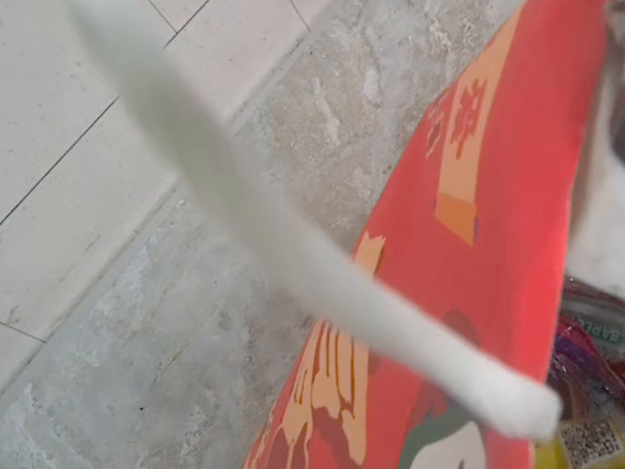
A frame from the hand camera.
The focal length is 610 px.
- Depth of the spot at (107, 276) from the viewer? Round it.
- The distance between the lens and the spot at (107, 276) is 53 cm.
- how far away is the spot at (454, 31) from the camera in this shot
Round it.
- Judging by eye, the spot at (454, 31) is 49 cm from the camera.
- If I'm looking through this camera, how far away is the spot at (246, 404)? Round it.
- The camera is separated from the spot at (246, 404) by 42 cm.
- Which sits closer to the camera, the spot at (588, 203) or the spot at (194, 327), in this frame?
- Looking at the spot at (588, 203) and the spot at (194, 327), the camera sits closer to the spot at (588, 203).
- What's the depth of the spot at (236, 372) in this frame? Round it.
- Measured from the camera, the spot at (236, 372) is 43 cm away.
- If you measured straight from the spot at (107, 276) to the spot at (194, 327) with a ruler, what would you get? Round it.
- A straight line from the spot at (107, 276) to the spot at (194, 327) would be 10 cm long.
